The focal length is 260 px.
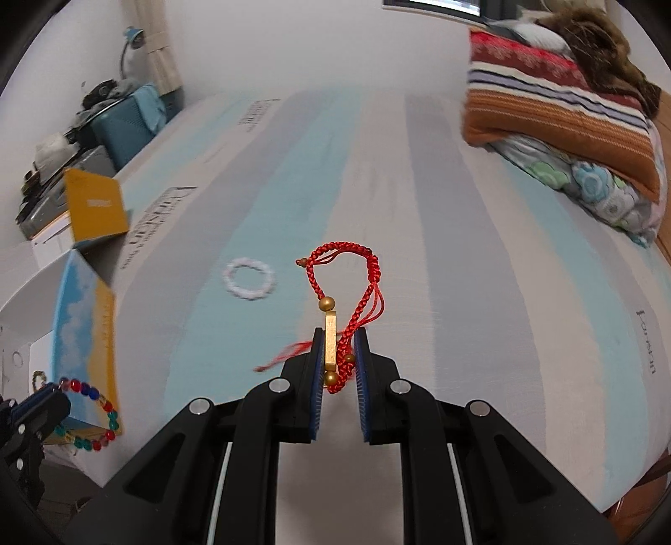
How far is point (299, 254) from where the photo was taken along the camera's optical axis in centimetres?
35.8

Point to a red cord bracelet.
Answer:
(343,310)

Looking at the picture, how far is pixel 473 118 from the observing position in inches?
22.76

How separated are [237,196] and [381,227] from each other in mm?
283

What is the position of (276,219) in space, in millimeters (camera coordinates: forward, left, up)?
(411, 109, 90)

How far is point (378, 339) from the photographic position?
273 millimetres

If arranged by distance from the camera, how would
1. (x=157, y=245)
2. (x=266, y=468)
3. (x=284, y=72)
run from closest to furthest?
(x=266, y=468) < (x=157, y=245) < (x=284, y=72)

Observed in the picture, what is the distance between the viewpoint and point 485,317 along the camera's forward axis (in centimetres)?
28.7

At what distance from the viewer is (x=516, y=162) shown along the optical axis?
1.929ft

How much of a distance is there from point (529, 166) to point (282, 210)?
691mm

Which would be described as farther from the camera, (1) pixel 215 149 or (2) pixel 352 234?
(1) pixel 215 149

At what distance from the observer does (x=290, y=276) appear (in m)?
0.332

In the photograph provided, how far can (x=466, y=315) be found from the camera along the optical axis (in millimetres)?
290

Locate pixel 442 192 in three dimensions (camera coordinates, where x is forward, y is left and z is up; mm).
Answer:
(470, -198, 162)

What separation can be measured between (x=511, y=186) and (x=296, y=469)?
0.690 metres

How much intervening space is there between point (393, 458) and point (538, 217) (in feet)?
1.765

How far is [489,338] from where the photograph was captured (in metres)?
0.268

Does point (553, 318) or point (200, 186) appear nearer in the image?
point (553, 318)
